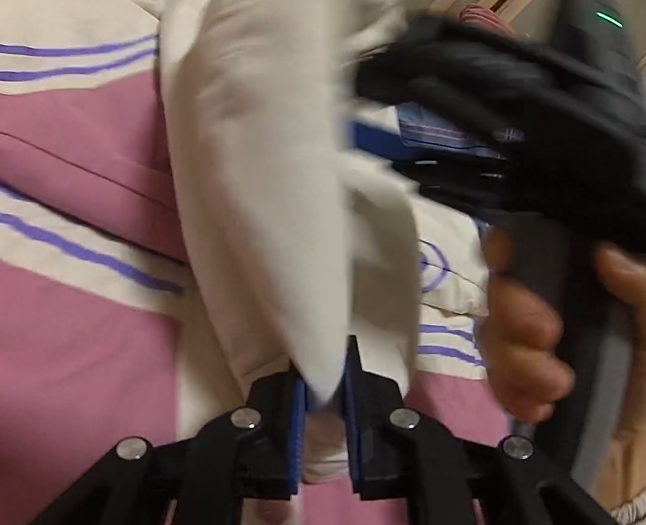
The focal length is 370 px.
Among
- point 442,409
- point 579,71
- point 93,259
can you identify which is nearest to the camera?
point 579,71

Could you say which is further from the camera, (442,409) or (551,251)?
(442,409)

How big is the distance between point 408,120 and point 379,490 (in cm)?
76.6

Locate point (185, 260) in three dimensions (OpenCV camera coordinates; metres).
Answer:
(-0.065, -0.001, 0.168)

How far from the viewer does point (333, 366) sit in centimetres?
10.7

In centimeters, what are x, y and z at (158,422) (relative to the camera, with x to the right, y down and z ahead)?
(-6.0, 5.9, 11.9)

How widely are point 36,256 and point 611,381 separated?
0.209 metres

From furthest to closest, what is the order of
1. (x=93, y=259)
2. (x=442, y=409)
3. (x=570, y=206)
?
(x=442, y=409) > (x=93, y=259) > (x=570, y=206)

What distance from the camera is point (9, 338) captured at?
0.310 ft

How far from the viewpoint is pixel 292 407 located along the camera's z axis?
0.089 metres

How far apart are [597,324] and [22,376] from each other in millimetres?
185

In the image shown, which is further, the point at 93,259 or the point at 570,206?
the point at 93,259

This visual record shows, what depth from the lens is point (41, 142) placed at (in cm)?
12.4

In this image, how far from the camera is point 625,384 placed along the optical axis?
3.14 inches

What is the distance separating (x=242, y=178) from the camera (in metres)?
0.108

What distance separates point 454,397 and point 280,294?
0.207 metres

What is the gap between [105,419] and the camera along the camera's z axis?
10.6 centimetres

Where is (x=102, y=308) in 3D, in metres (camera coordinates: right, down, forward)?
(-0.088, 0.019, 0.130)

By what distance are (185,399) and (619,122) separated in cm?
17.0

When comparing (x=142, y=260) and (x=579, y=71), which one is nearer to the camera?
(x=579, y=71)

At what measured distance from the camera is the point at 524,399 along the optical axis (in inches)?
3.92

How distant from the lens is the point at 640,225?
8.3 centimetres

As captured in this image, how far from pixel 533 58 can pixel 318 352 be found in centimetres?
10.3
